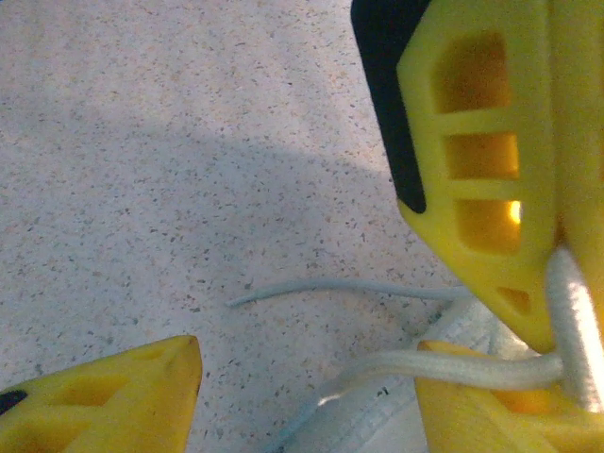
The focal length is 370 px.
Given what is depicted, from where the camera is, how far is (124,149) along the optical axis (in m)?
0.262

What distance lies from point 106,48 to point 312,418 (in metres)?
0.333

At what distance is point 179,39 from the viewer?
11.81 inches

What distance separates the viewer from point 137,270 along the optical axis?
0.722ft

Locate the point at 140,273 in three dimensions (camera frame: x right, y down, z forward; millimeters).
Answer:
(-97, 28, 219)

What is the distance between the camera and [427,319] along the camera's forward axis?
0.177m

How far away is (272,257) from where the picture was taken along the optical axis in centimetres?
20.6

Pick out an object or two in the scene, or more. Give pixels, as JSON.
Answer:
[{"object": "thinner loose strand", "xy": [340, 286]}]

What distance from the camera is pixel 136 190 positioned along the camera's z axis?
24.5 cm

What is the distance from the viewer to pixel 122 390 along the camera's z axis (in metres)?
0.067

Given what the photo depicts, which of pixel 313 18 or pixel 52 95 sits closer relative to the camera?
pixel 313 18

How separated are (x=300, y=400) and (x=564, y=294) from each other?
0.148 meters

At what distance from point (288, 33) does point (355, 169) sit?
0.438 feet

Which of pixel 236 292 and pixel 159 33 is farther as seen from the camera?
pixel 159 33

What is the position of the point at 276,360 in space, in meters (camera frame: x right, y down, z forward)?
(-0.013, 0.067, 0.183)

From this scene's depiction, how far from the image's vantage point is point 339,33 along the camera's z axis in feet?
0.874

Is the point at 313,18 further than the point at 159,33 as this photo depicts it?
No

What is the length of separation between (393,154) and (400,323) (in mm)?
134
